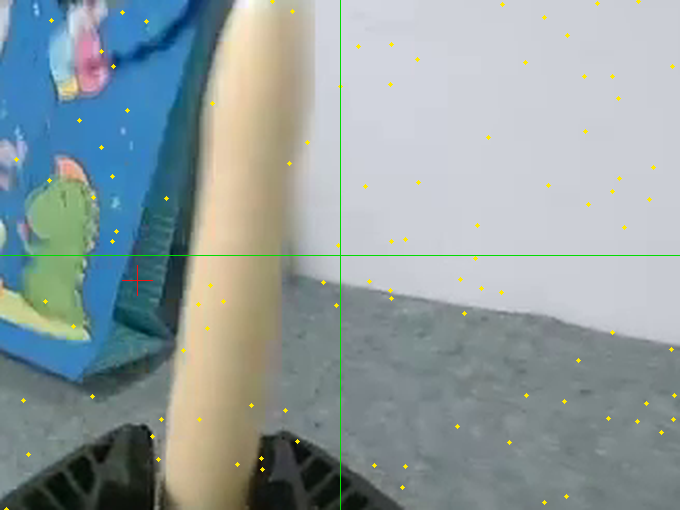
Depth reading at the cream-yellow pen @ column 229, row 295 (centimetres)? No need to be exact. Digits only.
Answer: 11
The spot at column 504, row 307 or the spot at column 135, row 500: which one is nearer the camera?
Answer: spot at column 135, row 500
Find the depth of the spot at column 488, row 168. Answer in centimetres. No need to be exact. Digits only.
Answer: 51
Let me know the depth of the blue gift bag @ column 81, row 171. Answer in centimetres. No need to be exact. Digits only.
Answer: 57
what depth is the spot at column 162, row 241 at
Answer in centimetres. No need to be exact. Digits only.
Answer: 56
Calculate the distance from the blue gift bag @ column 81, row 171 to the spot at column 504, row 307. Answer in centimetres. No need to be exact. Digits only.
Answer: 27
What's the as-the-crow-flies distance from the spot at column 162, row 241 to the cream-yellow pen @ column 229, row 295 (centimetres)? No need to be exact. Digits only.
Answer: 46
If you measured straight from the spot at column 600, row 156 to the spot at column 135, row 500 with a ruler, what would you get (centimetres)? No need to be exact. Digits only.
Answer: 39
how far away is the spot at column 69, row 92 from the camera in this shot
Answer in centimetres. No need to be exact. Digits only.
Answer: 59
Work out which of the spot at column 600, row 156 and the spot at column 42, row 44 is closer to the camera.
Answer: spot at column 600, row 156
